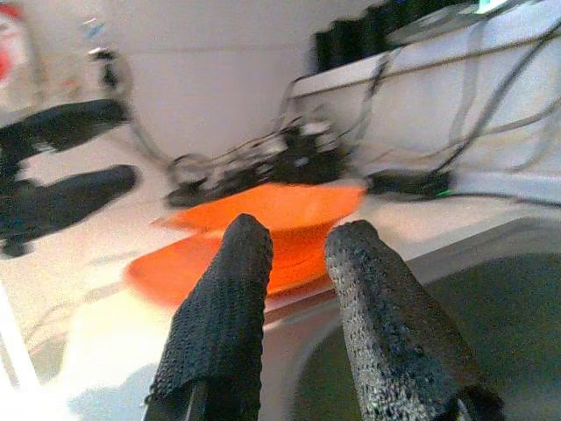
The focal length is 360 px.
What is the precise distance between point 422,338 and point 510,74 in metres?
0.49

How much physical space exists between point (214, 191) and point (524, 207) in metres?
0.50

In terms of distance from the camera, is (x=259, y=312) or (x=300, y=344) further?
(x=300, y=344)

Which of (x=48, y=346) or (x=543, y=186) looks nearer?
(x=48, y=346)

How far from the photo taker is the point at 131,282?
35.9 centimetres

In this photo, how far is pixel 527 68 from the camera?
0.42 m

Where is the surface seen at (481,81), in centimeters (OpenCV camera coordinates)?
(27.2, -17.0, 47.1)

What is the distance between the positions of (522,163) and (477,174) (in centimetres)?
6.1

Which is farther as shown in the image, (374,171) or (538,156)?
(374,171)

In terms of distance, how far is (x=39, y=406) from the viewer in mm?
225

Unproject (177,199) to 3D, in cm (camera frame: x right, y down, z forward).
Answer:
(-21.0, -1.6, 71.8)

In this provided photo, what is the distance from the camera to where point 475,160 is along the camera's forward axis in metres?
0.50

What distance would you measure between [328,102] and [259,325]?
81.1 cm

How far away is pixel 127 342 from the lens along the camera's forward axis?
10.92 inches

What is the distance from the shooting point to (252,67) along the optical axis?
2.883 feet

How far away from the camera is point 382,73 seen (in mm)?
571

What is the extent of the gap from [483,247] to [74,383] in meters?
0.37

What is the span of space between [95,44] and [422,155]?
2.230 feet

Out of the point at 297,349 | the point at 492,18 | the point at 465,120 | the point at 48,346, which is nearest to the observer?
the point at 297,349

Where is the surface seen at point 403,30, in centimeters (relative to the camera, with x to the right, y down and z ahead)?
(17.9, -25.7, 50.7)

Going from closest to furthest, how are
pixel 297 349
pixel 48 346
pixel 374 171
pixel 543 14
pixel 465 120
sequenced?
pixel 297 349 → pixel 48 346 → pixel 543 14 → pixel 465 120 → pixel 374 171

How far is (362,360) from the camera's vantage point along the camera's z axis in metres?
0.06

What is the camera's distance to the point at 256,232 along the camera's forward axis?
3.70 inches
